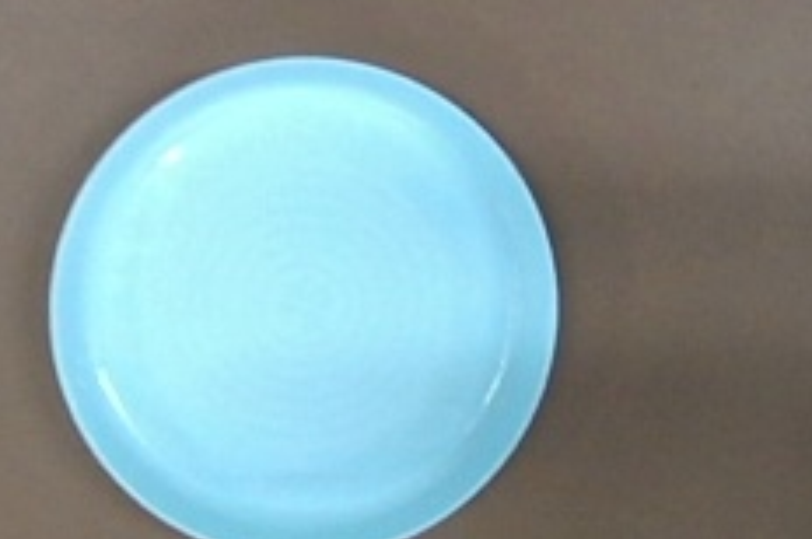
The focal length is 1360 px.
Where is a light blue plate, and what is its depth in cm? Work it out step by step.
Position in the image: (302, 274)
Edges: (50, 309), (558, 309)
Size in pixels = 558 - 50 = 508 px
Actual size ~ 18.6 cm
Distance from the camera = focal length * actual size / size in pixels = 1360 * 18.6 / 508 = 49.8 cm
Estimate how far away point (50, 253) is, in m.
0.508
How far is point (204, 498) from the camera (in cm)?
50.8
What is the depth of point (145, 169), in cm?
50.0
